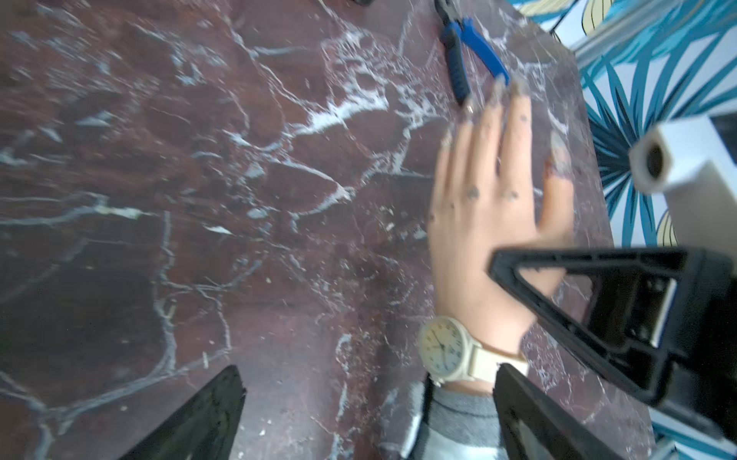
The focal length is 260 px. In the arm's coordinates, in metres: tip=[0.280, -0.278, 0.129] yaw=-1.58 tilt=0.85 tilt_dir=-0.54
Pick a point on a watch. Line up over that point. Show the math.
Watch: pixel (442, 350)
Going straight down, the gripper lands at: (289, 335)
Error right in the image ≈ 0.075 m
Error up in the image ≈ -0.004 m
Image right, in the arm's axes = (cos(yaw), sin(yaw)) = (cos(-1.58), sin(-1.58)) = (-0.009, -1.000)
Image up, in the arm's axes = (-sin(yaw), cos(yaw)) = (1.000, -0.009)
Move = error right × image right + error up × image up = 0.075 × (-0.009, -1.000) + (-0.004) × (1.000, -0.009) = (-0.005, -0.075) m
Goal = tip + move = (0.280, -0.278) + (-0.005, -0.075) = (0.275, -0.353) m
Distance to move = √((-0.005)² + (-0.075)²) = 0.075 m
Already lined up (within 0.02 m)? 0.075 ≥ 0.02, so no
